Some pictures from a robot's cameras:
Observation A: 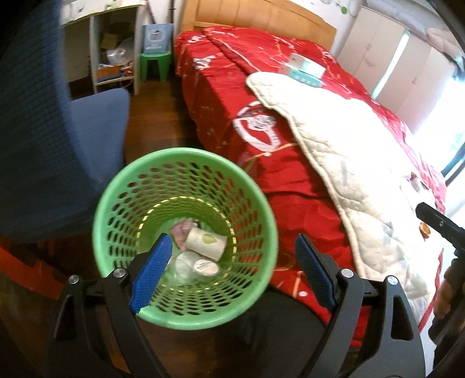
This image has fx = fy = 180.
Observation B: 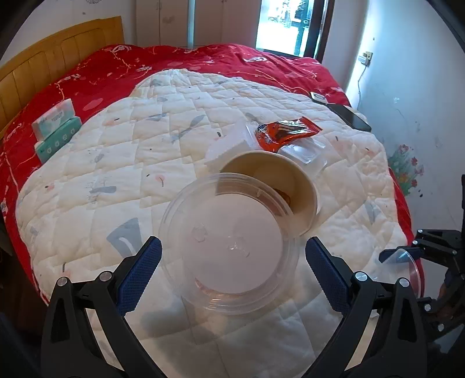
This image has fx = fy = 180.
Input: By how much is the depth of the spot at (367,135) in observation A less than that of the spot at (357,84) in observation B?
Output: 766 mm
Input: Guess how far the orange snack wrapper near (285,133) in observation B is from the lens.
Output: around 246 mm
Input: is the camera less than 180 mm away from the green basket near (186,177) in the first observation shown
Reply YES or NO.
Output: NO
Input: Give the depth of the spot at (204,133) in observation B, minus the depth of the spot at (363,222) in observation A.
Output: 89 mm
